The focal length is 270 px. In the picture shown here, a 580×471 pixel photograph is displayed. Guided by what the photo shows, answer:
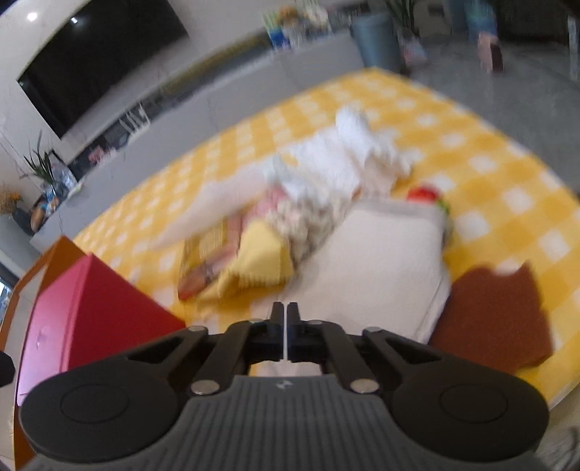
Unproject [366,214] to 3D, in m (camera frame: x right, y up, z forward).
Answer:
(0.060, 0.021, 0.196)

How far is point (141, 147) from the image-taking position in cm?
146.1

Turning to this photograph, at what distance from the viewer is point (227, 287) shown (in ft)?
0.667

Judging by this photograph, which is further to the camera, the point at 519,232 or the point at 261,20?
the point at 261,20

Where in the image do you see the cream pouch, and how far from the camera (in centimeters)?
(381, 261), 16.8 centimeters

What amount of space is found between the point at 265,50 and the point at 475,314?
1815 mm

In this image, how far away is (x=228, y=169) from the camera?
383mm

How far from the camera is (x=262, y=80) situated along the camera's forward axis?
1.347m

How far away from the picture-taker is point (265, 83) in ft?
4.461

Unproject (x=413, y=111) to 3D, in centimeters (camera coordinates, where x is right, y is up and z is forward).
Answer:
(16.9, 17.4, 30.2)

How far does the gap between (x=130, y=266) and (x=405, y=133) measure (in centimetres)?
39.6

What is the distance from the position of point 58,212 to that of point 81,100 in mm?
904

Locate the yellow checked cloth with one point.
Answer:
[508, 174]

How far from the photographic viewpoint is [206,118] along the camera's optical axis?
4.732 ft

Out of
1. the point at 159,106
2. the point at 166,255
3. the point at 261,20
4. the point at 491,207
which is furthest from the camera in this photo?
the point at 159,106

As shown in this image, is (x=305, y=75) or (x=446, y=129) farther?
(x=305, y=75)

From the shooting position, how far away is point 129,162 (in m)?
1.507

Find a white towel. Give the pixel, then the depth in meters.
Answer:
[348,159], 0.235 meters

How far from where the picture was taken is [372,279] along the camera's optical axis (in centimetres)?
16.7

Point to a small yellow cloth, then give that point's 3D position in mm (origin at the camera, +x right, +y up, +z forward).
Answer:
(261, 254), at (-16, -8, 187)

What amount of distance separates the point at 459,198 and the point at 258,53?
1.713 meters
